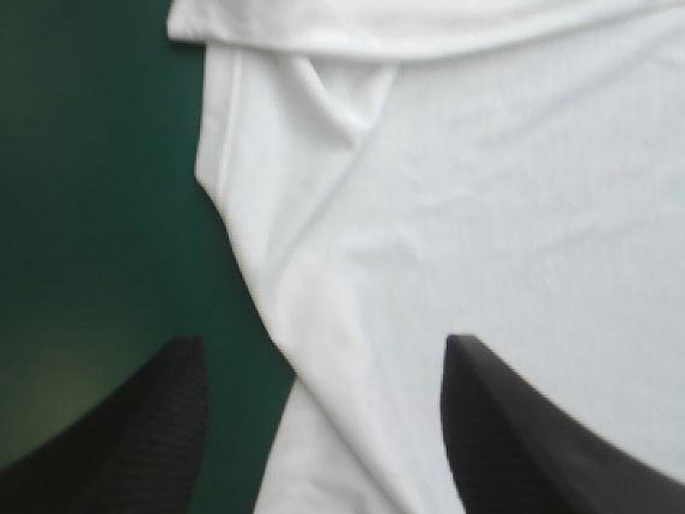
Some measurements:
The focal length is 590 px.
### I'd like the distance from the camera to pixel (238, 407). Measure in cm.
Roughly 31.4cm from the viewpoint.

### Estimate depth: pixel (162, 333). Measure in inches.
It's roughly 12.3in from the lens.

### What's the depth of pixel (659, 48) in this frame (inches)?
It's about 13.2in away.

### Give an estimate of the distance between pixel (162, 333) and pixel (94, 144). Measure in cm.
It's about 10.8cm.

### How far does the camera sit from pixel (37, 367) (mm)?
The depth is 306mm.

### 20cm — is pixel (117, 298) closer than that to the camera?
Nope

